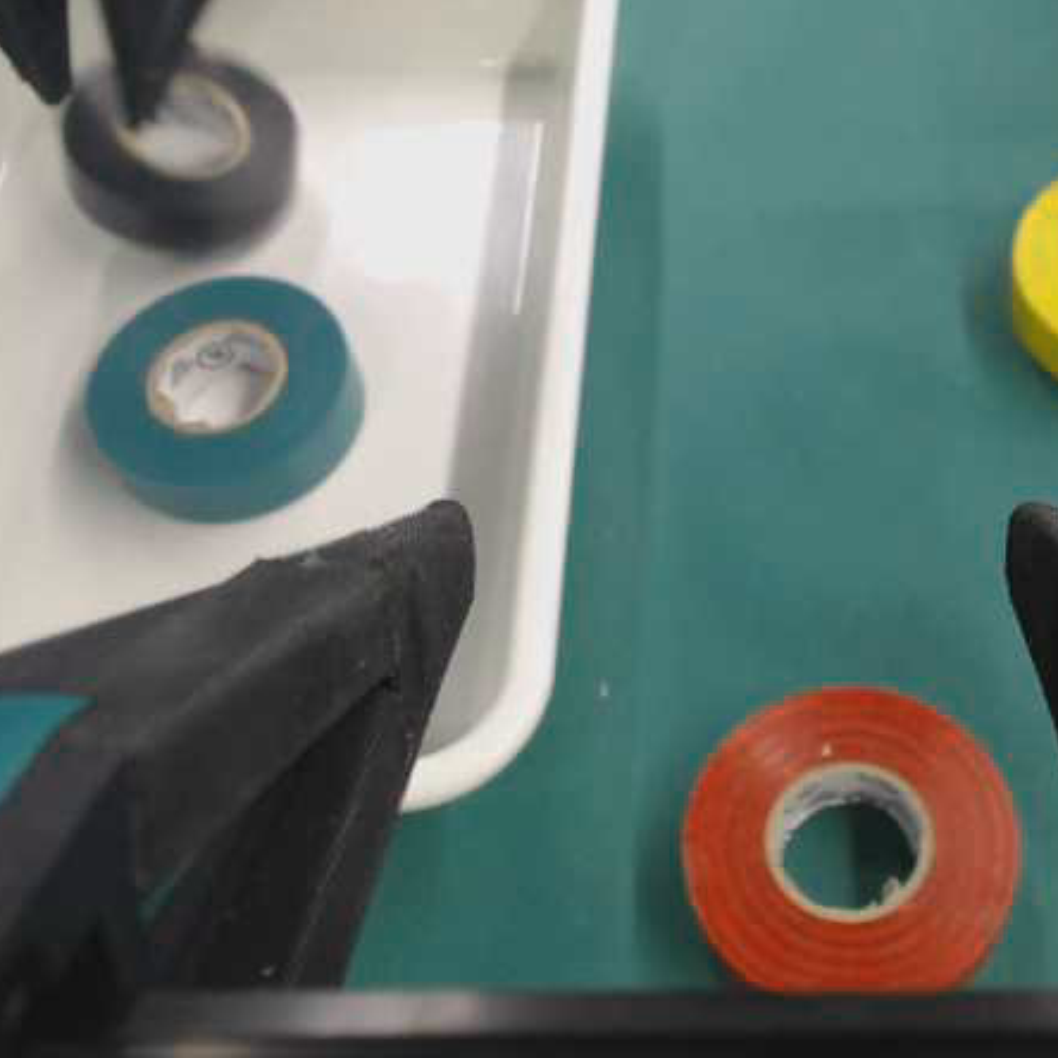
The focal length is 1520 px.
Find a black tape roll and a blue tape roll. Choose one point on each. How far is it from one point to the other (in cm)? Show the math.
Black tape roll: pixel (218, 201), depth ≈ 45.1 cm
Blue tape roll: pixel (246, 344), depth ≈ 42.5 cm
Gap across the image ≈ 4.8 cm
Depth gap = 45.1 − 42.5 = 2.6 cm
Straight-line distance = √(gap across the image² + depth gap²) = √(4.8² + 2.6²) = 5.5 cm
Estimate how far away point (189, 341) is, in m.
0.422
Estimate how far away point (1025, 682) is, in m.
0.375
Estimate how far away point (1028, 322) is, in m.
0.423
